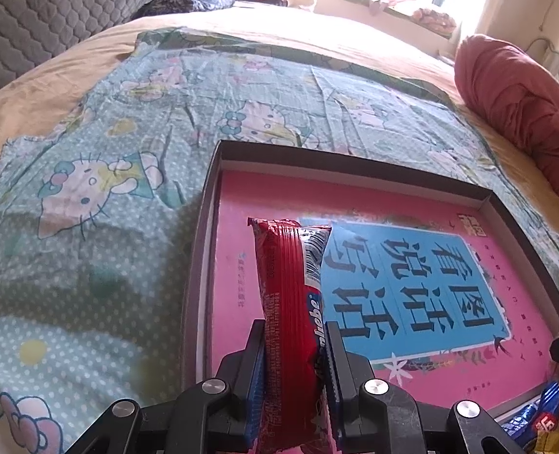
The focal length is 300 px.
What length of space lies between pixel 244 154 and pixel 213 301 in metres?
0.127

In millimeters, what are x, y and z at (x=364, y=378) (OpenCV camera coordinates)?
(24, 43, 76)

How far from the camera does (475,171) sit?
39.0 cm

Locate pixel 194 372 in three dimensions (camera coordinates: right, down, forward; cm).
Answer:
(-3.7, 6.1, 11.3)

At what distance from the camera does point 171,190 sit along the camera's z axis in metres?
0.219

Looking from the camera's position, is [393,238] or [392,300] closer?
[392,300]

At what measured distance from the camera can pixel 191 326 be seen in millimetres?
125

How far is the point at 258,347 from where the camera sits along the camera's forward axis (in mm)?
93

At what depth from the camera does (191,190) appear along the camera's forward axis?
224mm

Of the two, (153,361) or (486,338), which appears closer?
(153,361)

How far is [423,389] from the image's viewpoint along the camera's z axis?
14.0cm

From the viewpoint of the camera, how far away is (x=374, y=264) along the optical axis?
8.00 inches

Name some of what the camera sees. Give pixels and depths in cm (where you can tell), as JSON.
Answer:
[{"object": "shallow grey box", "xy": [489, 198], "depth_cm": 28.4}, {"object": "blue wrapper", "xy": [532, 414]}, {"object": "red snack bar wrapper", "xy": [289, 308], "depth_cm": 9.8}]

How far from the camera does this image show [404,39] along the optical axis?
226.0 cm

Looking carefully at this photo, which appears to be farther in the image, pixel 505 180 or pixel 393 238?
pixel 505 180

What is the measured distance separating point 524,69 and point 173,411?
88.0cm

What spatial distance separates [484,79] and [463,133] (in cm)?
28.1

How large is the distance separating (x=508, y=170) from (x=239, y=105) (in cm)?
49.8
